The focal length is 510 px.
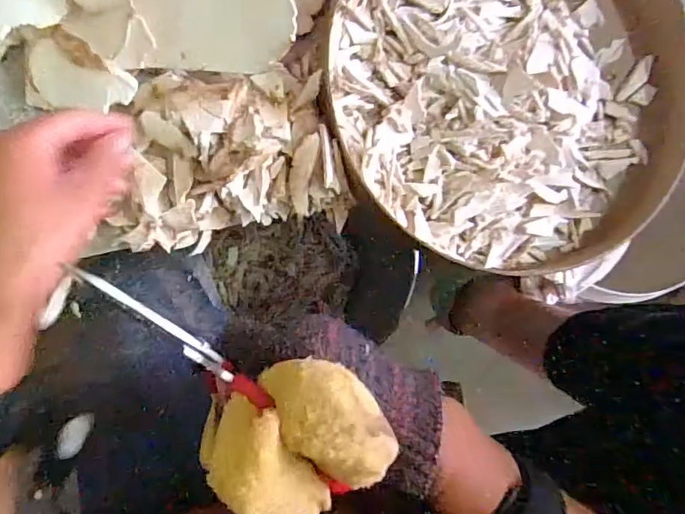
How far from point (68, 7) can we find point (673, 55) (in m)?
0.485

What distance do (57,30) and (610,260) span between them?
1.979 feet

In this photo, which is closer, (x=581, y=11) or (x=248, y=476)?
(x=248, y=476)

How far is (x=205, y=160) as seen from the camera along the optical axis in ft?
1.168

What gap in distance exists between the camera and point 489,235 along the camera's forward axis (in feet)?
1.388

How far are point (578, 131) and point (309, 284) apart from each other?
492 mm

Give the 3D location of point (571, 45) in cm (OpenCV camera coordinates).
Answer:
(18.3, -17.2, 41.8)

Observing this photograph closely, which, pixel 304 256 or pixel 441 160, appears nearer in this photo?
pixel 441 160

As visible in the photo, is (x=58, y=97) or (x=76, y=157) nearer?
(x=76, y=157)

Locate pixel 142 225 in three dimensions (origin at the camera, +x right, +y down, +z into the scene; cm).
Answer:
(-14.9, -2.4, 36.2)

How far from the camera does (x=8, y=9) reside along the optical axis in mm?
318

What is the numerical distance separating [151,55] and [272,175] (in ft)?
0.416

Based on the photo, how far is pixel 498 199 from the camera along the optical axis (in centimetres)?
40.6

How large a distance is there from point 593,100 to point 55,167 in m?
0.424

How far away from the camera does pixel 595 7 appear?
44.7 centimetres

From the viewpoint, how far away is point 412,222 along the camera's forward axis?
0.405 m

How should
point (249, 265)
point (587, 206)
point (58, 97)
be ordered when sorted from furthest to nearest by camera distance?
point (249, 265)
point (587, 206)
point (58, 97)

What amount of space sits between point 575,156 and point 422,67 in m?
0.150

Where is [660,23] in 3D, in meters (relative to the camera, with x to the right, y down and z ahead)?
(0.269, -0.201, 0.451)

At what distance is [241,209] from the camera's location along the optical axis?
0.375m

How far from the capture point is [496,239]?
423 mm

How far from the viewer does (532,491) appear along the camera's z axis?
0.919 feet

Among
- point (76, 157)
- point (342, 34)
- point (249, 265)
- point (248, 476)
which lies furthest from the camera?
point (249, 265)
